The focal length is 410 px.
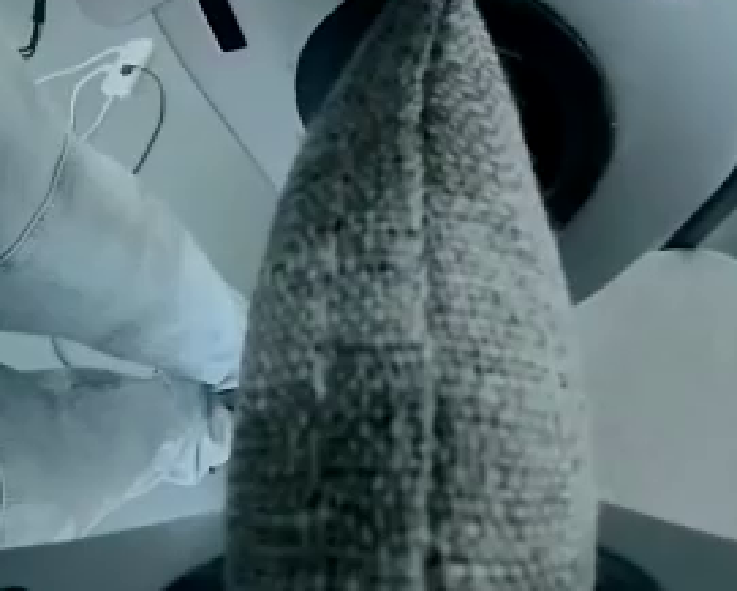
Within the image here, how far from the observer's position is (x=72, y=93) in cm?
109.7

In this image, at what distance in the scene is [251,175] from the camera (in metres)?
1.004

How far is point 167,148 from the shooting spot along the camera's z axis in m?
1.037

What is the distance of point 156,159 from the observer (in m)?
1.029
